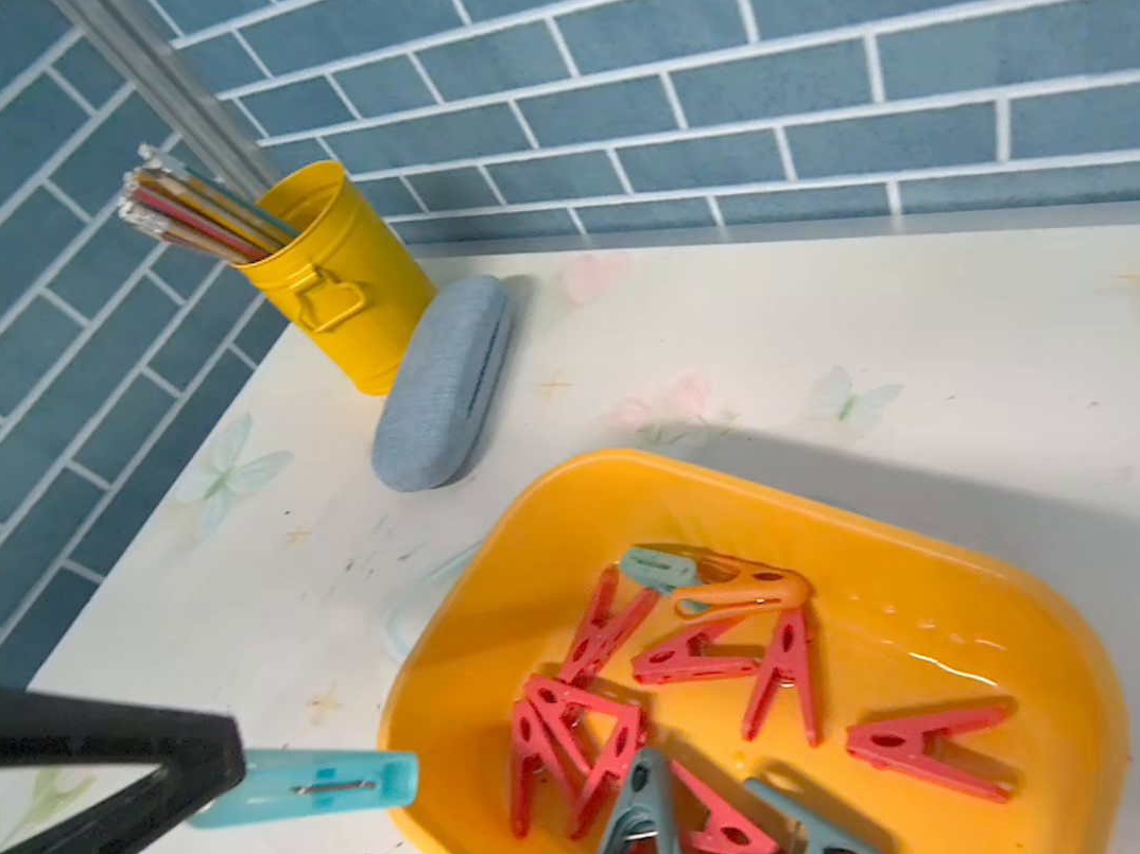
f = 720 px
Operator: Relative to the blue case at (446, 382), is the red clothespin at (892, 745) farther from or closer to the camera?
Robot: Closer
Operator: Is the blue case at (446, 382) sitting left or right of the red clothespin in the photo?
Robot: Left
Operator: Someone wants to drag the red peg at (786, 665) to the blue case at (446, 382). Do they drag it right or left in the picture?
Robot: Left
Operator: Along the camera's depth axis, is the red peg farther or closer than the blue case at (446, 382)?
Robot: Closer
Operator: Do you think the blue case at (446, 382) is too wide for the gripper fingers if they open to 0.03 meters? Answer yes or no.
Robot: Yes
